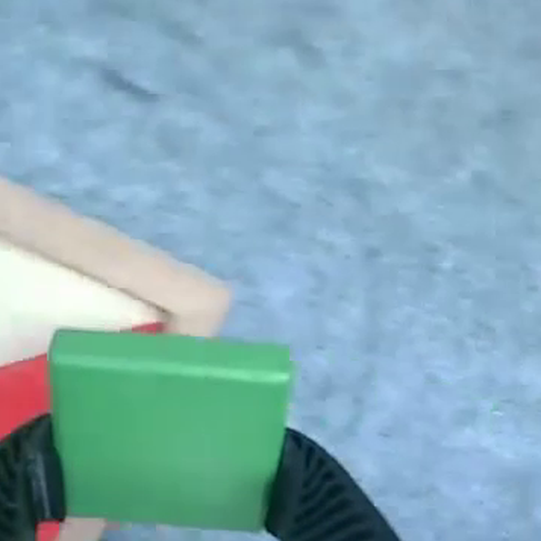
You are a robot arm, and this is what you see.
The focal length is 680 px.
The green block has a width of 3.8 centimeters.
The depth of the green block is 11.2 centimeters.
